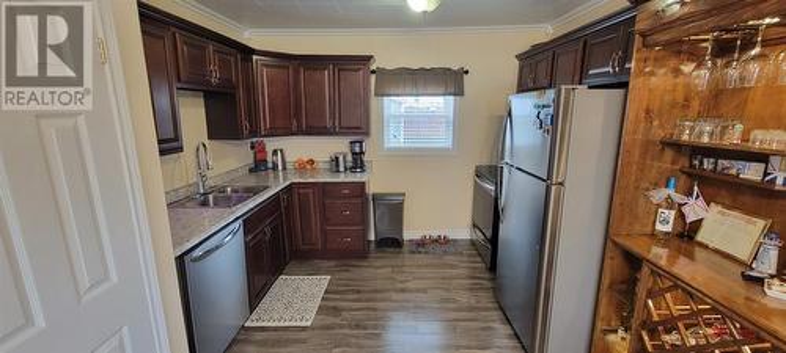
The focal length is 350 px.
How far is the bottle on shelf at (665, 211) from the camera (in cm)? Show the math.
Edge pixels: (673, 176), (661, 238)
Real size ≈ 32.1 cm
Size in the image = √((673 − 661)² + (238 − 176)²) = 63 px
Depth = focal length × real size / size in the image = 350 × 32.1 / 63 = 178.3 cm
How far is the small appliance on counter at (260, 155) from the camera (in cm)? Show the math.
Edge pixels: (258, 139), (259, 171)
Real size ≈ 35.9 cm
Size in the image = √((259 − 258)² + (171 − 139)²) = 32 px
Depth = focal length × real size / size in the image = 350 × 35.9 / 32 = 392.7 cm
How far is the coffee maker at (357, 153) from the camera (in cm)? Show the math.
Edge pixels: (357, 139), (357, 172)
Real size ≈ 36.8 cm
Size in the image = 172 − 139 = 33 px
Depth = focal length × real size / size in the image = 350 × 36.8 / 33 = 390.3 cm
